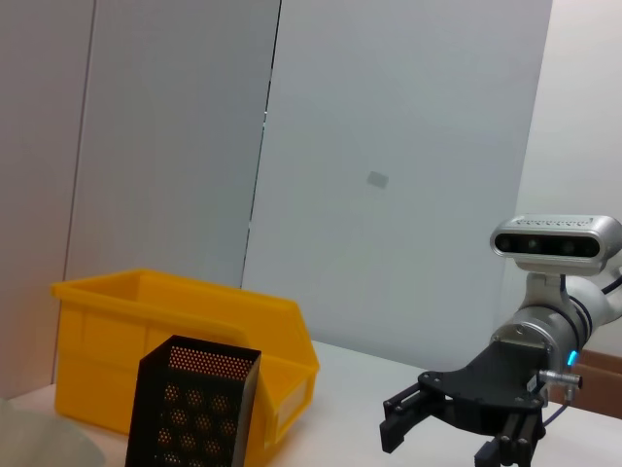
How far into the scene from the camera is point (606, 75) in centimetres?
244.1

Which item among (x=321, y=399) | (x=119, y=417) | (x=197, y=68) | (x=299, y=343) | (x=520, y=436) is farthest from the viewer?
(x=197, y=68)

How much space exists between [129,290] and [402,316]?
444 mm

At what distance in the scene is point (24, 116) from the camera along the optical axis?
52.3cm

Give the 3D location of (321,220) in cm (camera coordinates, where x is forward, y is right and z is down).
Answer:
(94.4, 2.7, -2.6)

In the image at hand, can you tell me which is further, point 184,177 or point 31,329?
point 184,177

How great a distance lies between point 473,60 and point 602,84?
6.221 feet

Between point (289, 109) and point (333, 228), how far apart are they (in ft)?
0.671

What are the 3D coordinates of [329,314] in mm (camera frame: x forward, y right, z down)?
(944, 41, 125)

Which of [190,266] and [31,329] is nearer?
[31,329]

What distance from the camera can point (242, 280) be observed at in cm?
98.7

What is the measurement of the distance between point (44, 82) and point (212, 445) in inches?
14.01

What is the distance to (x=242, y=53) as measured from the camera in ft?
2.831

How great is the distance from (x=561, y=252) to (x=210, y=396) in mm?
302

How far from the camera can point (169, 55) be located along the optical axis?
2.308ft

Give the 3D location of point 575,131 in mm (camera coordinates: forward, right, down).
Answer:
(2503, 1136, -439)

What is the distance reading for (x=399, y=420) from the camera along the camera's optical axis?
429mm

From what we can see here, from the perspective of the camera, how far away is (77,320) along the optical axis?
0.518 metres

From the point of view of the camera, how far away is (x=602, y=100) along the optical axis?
8.059 feet

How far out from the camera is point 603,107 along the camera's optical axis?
8.060 feet

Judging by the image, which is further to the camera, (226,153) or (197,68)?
(226,153)

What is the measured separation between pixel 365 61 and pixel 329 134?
0.122 metres

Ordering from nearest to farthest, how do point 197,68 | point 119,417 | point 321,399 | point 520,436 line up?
point 520,436 → point 119,417 → point 321,399 → point 197,68
